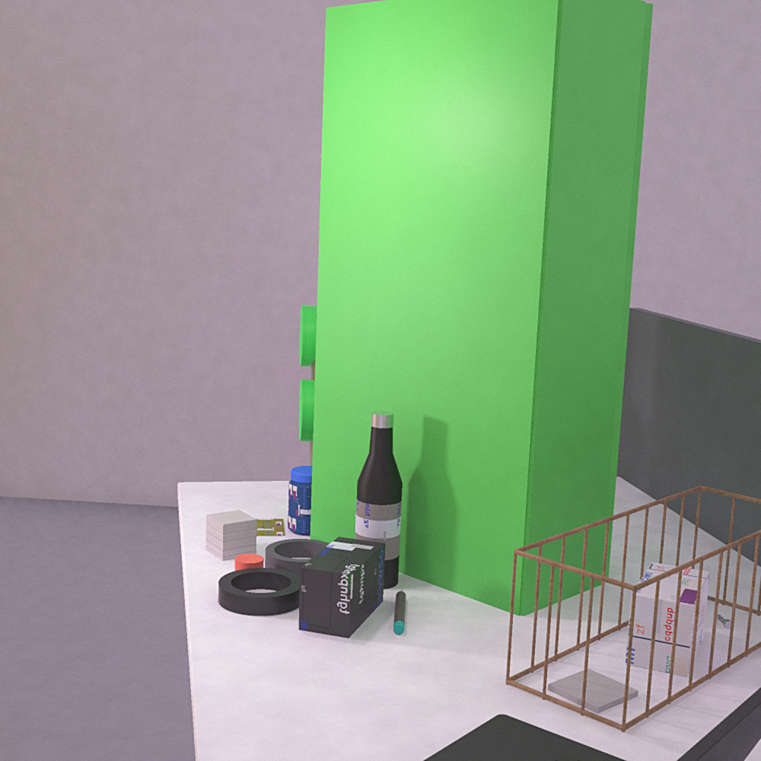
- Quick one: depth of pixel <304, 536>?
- 1.67 meters
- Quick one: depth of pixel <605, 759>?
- 1.02 meters
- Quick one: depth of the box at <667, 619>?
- 1.23 meters
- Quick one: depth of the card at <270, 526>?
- 1.70 meters
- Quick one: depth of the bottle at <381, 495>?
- 1.44 meters
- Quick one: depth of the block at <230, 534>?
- 1.55 meters
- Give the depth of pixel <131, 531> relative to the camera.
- 4.61 meters
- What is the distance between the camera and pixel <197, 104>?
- 4.68 meters
